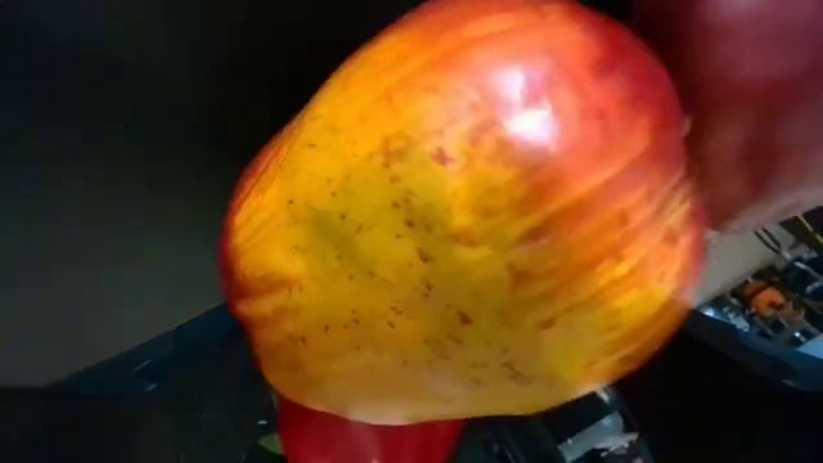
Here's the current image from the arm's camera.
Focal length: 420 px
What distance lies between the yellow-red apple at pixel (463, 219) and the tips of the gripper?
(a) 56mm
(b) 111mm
a

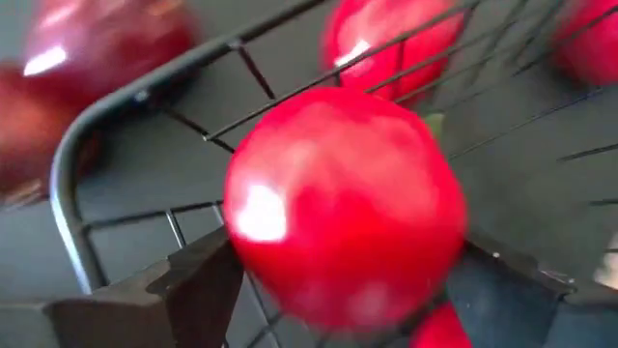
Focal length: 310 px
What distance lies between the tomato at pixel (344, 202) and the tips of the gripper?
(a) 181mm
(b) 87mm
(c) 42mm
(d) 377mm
c

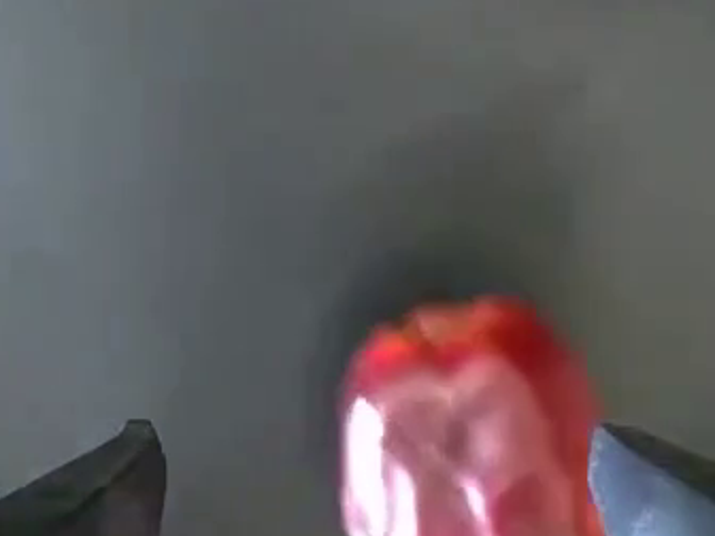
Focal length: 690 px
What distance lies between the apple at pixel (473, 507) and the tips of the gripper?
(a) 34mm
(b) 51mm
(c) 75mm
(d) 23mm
b

